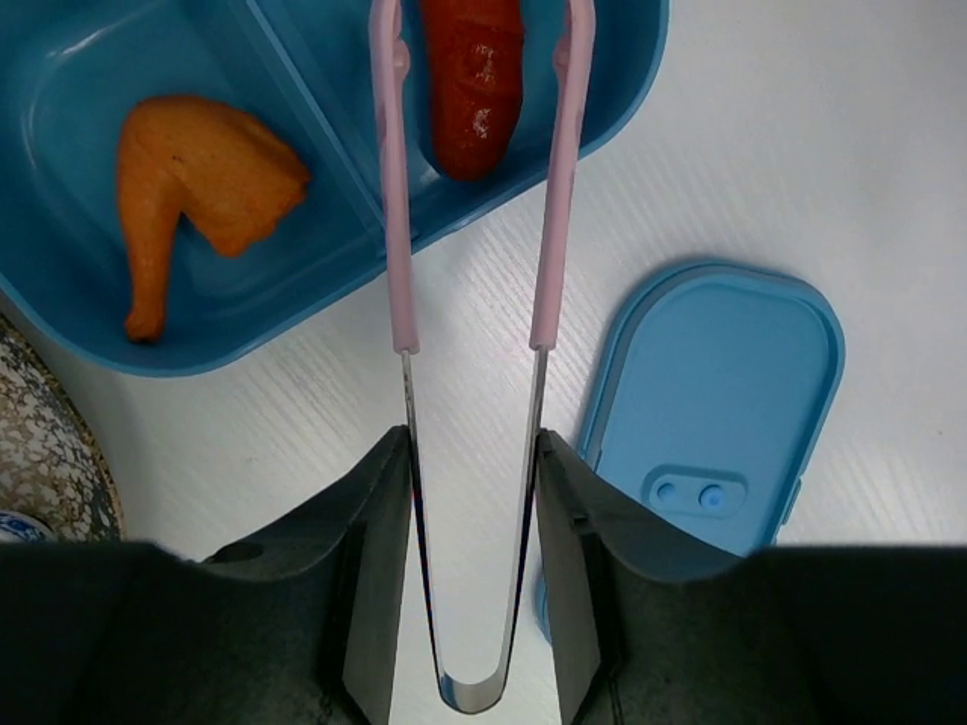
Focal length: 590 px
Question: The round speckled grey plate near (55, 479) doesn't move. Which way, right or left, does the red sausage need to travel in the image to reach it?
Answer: left

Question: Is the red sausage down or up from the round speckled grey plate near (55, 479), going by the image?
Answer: up

